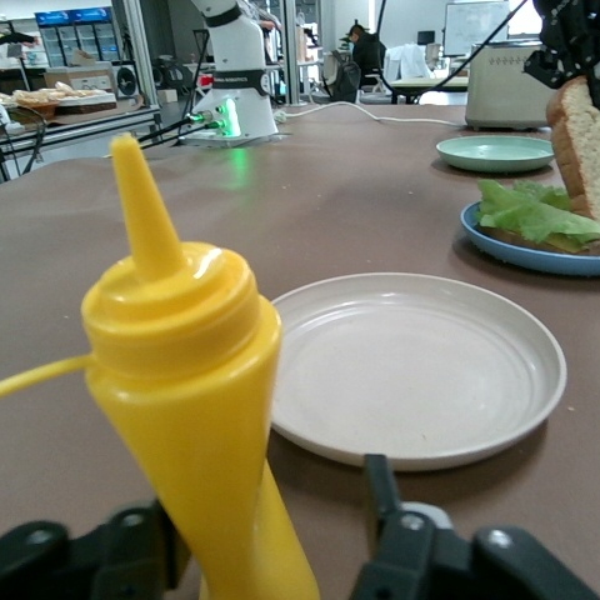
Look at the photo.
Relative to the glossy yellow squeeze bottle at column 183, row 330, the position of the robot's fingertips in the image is lower.
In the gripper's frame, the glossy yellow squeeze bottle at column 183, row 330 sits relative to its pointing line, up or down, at 6 cm up.
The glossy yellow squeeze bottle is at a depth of 8 cm.
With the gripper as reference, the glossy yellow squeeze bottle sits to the left.
